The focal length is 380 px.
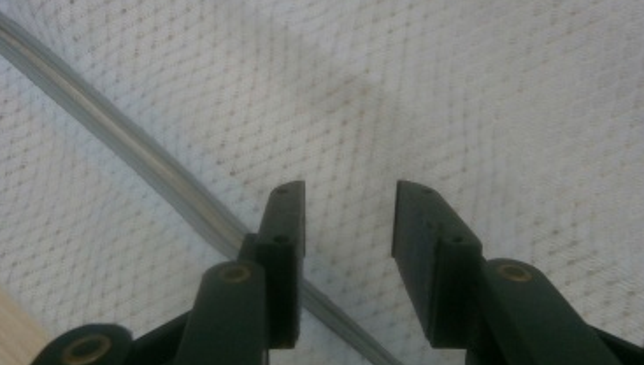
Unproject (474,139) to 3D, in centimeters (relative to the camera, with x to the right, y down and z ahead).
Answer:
(5.7, -1.6, 14.2)

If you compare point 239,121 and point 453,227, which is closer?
point 453,227

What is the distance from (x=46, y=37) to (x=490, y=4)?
0.18 metres

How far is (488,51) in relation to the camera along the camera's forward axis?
14.3 cm

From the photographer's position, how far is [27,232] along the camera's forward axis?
0.16 meters

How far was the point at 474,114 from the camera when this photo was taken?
0.14 metres

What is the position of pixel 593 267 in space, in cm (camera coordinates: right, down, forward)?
(9.6, 3.0, 13.6)

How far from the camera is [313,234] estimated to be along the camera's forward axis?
14.5cm

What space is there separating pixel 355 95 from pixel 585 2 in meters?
0.09

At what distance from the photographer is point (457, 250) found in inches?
2.89

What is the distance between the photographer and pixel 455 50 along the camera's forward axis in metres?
0.14

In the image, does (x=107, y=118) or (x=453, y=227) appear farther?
(x=107, y=118)

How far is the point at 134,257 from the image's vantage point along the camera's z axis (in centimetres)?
15.1

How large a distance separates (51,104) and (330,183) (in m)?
0.12

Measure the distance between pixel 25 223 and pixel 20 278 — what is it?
0.075 ft

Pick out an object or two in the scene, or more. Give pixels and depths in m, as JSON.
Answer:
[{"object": "zipper", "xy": [120, 137], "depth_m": 0.155}]

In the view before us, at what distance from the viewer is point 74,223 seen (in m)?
0.16

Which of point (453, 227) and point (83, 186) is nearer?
point (453, 227)
